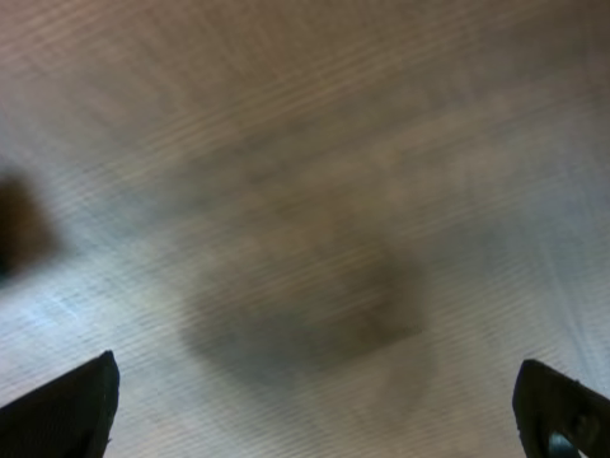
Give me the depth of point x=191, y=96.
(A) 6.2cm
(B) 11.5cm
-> B
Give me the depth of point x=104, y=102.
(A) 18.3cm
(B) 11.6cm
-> B
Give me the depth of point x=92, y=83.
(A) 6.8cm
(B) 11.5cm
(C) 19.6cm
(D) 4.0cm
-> B
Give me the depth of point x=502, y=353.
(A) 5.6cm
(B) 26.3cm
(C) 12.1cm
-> C
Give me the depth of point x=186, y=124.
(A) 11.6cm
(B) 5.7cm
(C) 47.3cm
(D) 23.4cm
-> A
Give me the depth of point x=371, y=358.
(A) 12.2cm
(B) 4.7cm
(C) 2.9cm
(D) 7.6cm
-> A
